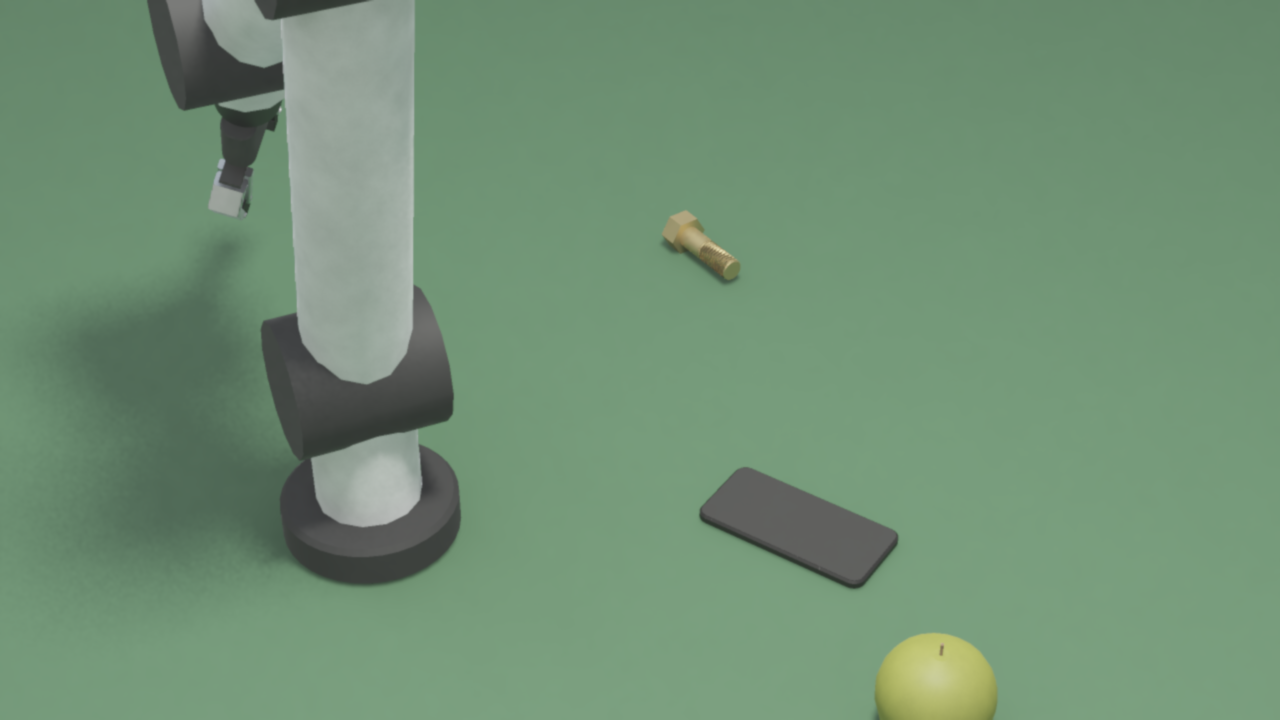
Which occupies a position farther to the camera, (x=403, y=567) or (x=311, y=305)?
(x=403, y=567)

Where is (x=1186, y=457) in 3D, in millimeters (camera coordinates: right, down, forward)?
(434, 77, 1649)

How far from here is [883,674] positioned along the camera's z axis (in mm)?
1389

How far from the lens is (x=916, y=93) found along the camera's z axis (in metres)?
2.083

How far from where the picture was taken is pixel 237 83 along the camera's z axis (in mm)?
1388

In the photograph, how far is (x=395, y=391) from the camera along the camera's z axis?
1.453 meters

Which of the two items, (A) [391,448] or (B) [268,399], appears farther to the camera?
(B) [268,399]

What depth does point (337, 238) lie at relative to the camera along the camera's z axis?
1.330 meters

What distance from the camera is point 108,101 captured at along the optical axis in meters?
2.067

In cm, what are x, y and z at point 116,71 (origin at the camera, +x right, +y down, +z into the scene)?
(-53.3, -29.4, 211.3)

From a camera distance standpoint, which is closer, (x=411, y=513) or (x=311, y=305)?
(x=311, y=305)

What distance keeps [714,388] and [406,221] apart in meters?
0.437

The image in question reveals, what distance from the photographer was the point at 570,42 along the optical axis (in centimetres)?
216.1

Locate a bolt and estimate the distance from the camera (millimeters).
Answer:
(694, 241), 1841 millimeters

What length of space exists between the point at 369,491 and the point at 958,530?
447 millimetres

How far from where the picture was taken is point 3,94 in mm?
2077

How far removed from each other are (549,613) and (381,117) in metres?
0.427

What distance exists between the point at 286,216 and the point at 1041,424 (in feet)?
2.342
